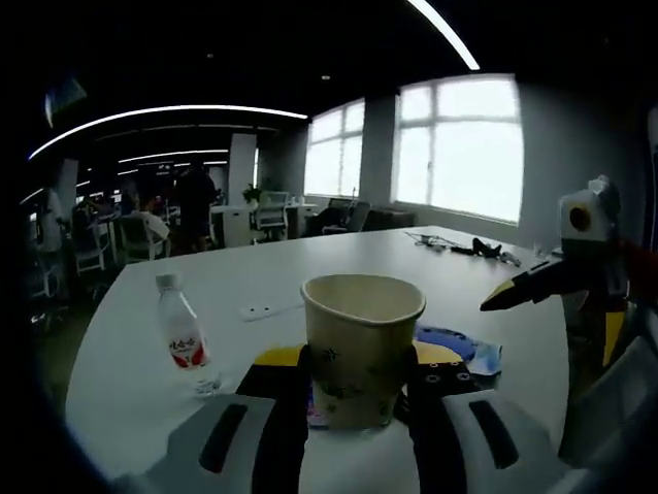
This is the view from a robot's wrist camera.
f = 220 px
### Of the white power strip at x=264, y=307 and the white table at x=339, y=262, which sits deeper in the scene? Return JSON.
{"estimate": "white table"}

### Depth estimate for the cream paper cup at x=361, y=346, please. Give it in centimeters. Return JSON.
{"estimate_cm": 8.1}

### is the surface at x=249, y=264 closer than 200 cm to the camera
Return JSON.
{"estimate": true}

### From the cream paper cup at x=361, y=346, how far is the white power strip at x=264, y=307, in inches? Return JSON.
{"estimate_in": 16.9}

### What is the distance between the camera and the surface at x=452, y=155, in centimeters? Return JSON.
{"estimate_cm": 210.1}

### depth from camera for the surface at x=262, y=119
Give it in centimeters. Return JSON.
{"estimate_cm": 451.5}

